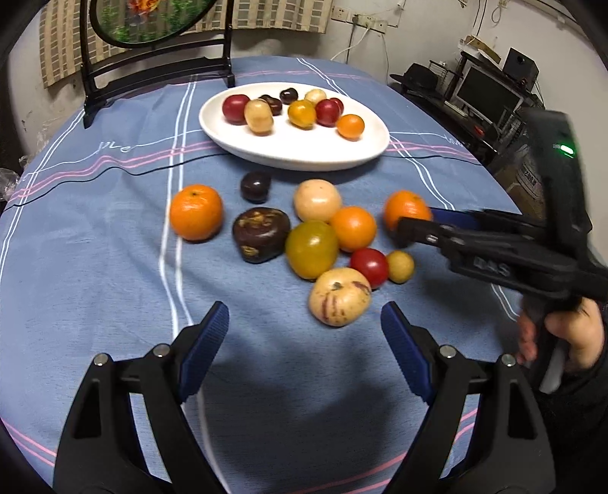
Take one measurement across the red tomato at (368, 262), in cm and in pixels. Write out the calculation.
Real span ≈ 3.1 cm
Edges: (356, 250), (386, 279)
Apparent span = √((386 - 356)² + (279 - 250)²) = 42 px
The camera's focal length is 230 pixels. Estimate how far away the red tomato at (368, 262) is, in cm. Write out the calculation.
Depth = focal length × real span / apparent span = 230 × 3.1 / 42 = 17.0 cm
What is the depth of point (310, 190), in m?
0.199
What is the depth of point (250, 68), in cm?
47.2
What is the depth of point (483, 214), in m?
0.157
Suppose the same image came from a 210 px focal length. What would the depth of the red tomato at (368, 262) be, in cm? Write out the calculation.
Depth = focal length × real span / apparent span = 210 × 3.1 / 42 = 15.5 cm
